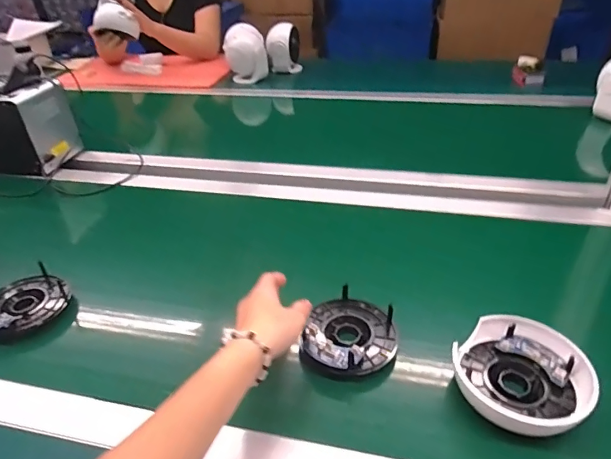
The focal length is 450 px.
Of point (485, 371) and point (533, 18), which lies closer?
point (485, 371)

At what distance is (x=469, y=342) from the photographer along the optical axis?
45.3 cm

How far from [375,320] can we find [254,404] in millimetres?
164

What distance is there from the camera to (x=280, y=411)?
49.3 cm

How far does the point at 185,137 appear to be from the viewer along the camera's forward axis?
1.569 m

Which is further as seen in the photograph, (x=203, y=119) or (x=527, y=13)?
(x=527, y=13)

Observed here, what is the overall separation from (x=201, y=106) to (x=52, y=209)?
2.591ft

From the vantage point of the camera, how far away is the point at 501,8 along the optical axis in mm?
2276

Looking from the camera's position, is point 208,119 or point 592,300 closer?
point 592,300

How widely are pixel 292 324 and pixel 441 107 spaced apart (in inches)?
41.17

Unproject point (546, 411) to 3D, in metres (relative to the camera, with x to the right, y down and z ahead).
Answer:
(0.211, 0.159, 0.390)

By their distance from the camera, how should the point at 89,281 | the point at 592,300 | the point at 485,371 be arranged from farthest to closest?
the point at 89,281, the point at 592,300, the point at 485,371

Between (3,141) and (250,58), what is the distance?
0.695 m

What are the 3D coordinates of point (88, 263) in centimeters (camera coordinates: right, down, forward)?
(-48.4, 7.5, 99.5)

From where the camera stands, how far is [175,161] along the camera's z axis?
0.878 metres

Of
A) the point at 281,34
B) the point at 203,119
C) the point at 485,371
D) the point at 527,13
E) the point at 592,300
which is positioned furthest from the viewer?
the point at 527,13

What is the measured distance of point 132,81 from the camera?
151.5 cm

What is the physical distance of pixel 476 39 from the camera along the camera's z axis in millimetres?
2372

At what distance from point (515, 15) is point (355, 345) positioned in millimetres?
2449

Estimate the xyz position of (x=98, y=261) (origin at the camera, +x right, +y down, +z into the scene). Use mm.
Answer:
(-468, 72, 1008)

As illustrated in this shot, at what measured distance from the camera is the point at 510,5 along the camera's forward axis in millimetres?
2272

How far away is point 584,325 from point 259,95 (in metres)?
1.047

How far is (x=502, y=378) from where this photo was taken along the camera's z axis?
16.73 inches
